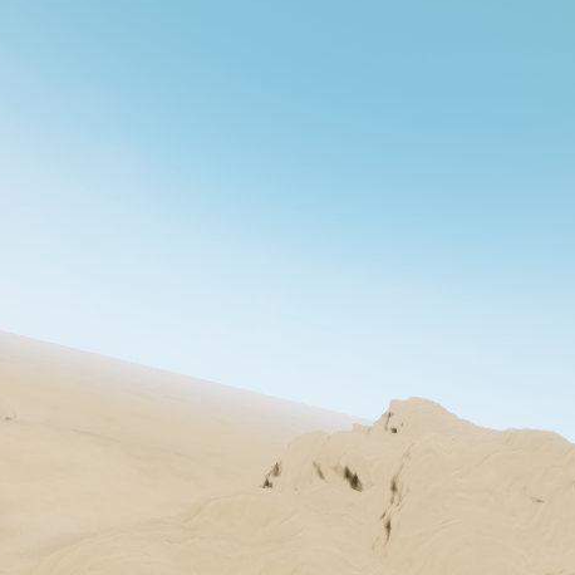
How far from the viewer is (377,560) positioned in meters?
34.7

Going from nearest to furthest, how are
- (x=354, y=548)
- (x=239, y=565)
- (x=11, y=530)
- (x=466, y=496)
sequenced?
(x=239, y=565)
(x=354, y=548)
(x=466, y=496)
(x=11, y=530)

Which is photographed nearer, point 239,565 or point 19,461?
point 239,565

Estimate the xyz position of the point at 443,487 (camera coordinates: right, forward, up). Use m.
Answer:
(17.05, 41.45, -22.05)

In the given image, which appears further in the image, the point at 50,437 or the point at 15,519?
the point at 50,437

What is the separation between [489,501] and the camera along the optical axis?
40.8 meters

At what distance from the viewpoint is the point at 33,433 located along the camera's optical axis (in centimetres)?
6385

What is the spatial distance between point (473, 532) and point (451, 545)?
3061mm

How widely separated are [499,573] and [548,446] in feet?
63.0

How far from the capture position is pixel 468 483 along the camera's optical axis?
138 ft

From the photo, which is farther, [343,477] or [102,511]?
[102,511]

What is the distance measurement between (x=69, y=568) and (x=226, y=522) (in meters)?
12.1

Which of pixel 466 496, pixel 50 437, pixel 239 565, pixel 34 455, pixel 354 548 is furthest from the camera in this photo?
pixel 50 437

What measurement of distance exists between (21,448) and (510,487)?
6516cm

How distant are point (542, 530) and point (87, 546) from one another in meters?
43.9

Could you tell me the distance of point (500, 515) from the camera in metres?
40.0

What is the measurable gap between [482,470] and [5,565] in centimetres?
4987

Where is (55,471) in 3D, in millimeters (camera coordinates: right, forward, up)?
(-32438, 55962, -26384)

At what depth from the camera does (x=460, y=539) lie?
34.7 m

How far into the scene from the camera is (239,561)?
102ft

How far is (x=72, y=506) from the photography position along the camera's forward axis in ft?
167

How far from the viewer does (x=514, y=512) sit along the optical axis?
134 ft

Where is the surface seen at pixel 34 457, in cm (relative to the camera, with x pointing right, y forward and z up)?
(-3599, 5709, -2483)
